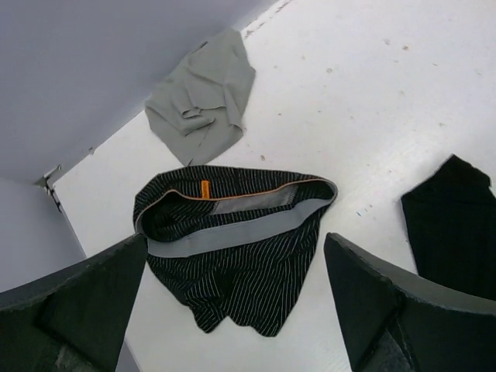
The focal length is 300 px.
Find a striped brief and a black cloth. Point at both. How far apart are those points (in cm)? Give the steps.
Striped brief: pixel (231, 232), depth: about 39.6 cm
Black cloth: pixel (450, 209), depth: about 35.6 cm
Difference in the image plane: about 26.6 cm
Depth difference = 39.6 - 35.6 = 4.0 cm
Straight-line distance = sqrt(difference in the image plane^2 + depth difference^2) = sqrt(26.6^2 + 4.0^2) = 26.9 cm
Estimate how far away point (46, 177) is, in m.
0.517
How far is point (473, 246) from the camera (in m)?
0.342
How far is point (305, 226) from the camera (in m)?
0.383
